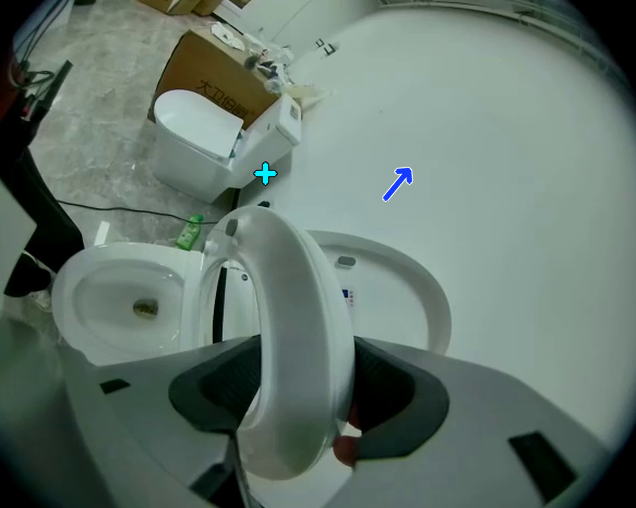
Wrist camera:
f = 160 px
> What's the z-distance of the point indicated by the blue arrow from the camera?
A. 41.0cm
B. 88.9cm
A.
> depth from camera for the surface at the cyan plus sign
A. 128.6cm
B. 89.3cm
B.
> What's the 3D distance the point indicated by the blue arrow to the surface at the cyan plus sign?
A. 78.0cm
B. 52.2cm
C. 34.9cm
A.
